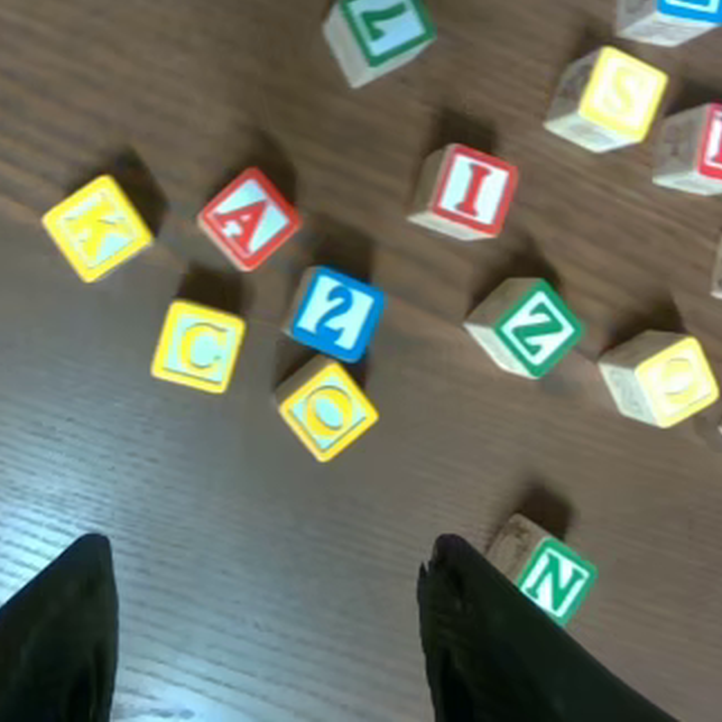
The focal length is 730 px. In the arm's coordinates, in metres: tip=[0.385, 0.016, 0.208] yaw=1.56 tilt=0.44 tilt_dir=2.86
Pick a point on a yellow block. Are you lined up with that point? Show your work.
Yellow block: pixel (95, 227)
Where the gripper would land: (198, 390)
Error right in the image ≈ -0.039 m
Error up in the image ≈ 0.062 m
Image right, in the arm's axes = (cos(yaw), sin(yaw)) = (cos(1.56), sin(1.56)) = (0.011, 1.000)
Image up, in the arm's axes = (-sin(yaw), cos(yaw)) = (-1.000, 0.011)
Move = error right × image right + error up × image up = -0.039 × (0.011, 1.000) + 0.062 × (-1.000, 0.011) = (-0.062, -0.038) m
Target = tip + move = (0.385, 0.016) + (-0.062, -0.038) = (0.323, -0.022) m
Length of the move = √((-0.062)² + (-0.038)²) = 0.073 m
Lined up (within 0.02 m)? 0.073 ≥ 0.02, so no
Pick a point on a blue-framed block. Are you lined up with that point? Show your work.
Blue-framed block: pixel (339, 303)
Where the gripper would land: (198, 390)
Error right in the image ≈ 0.055 m
Error up in the image ≈ 0.034 m
Image right, in the arm's axes = (cos(yaw), sin(yaw)) = (cos(1.56), sin(1.56)) = (0.011, 1.000)
Image up, in the arm's axes = (-sin(yaw), cos(yaw)) = (-1.000, 0.011)
Move = error right × image right + error up × image up = 0.055 × (0.011, 1.000) + 0.034 × (-1.000, 0.011) = (-0.033, 0.055) m
Target = tip + move = (0.385, 0.016) + (-0.033, 0.055) = (0.352, 0.071) m
Length of the move = √((-0.033)² + 0.055²) = 0.064 m
Lined up (within 0.02 m)? 0.064 ≥ 0.02, so no
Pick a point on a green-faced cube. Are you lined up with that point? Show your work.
Green-faced cube: pixel (380, 34)
Where the gripper would land: (198, 390)
Error right in the image ≈ 0.069 m
Error up in the image ≈ 0.137 m
Image right, in the arm's axes = (cos(yaw), sin(yaw)) = (cos(1.56), sin(1.56)) = (0.011, 1.000)
Image up, in the arm's axes = (-sin(yaw), cos(yaw)) = (-1.000, 0.011)
Move = error right × image right + error up × image up = 0.069 × (0.011, 1.000) + 0.137 × (-1.000, 0.011) = (-0.136, 0.071) m
Target = tip + move = (0.385, 0.016) + (-0.136, 0.071) = (0.249, 0.087) m
Length of the move = √((-0.136)² + 0.071²) = 0.153 m
Lined up (within 0.02 m)? 0.153 ≥ 0.02, so no
